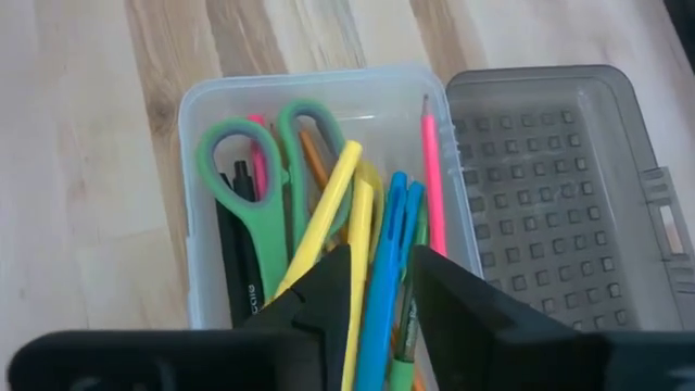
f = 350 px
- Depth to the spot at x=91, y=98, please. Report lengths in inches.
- It's 7.4 in away.
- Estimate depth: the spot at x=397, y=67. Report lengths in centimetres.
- 18.3 cm.
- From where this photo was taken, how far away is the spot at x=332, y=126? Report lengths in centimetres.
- Close to 18.6 cm.
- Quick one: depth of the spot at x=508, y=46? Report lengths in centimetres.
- The spot at x=508, y=46 sits about 25.1 cm away.
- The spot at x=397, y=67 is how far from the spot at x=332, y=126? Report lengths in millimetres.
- The distance is about 45 mm.
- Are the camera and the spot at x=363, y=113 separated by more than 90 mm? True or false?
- True.
